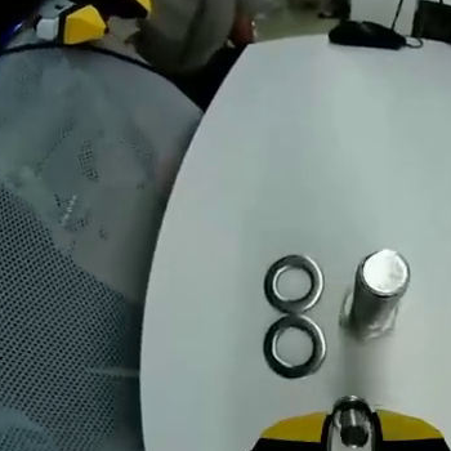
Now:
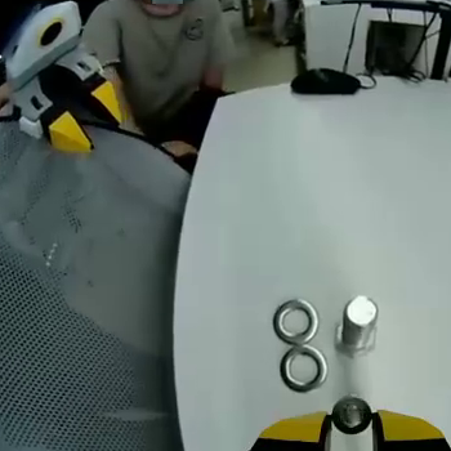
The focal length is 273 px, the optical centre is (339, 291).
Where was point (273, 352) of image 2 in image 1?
[260, 320]
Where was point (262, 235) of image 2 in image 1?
[270, 176]
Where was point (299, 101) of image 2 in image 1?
[336, 51]
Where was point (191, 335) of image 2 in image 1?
[167, 287]
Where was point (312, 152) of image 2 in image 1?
[344, 97]
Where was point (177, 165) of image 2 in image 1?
[189, 100]
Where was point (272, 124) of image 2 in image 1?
[303, 68]
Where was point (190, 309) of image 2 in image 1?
[171, 256]
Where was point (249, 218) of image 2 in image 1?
[258, 157]
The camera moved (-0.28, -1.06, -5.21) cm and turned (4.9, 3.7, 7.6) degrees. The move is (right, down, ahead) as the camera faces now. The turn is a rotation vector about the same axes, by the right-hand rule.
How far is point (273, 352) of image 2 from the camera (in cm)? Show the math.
Same point in image 1: (260, 320)
Lens distortion: small
Corrected for the turn = (260, 320) rotated by (-4.9, -3.7, -7.6) degrees = (246, 357)
Parallax in x = 246 - 273 = -27 px
Pixels from centre = 246 - 339 = -93 px
Depth = (focal length * move right - pixels from centre * move ahead) / parallax = (273 * (-0.28) - (-93) * (-5.21)) / (-27) = (-76.44 - 484.53) / (-27) = -560.97 / (-27) = 20.8 cm
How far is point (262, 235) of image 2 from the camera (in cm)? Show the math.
Same point in image 1: (270, 176)
Lens distortion: too large to triangulate
Depth ~ 24.9 cm
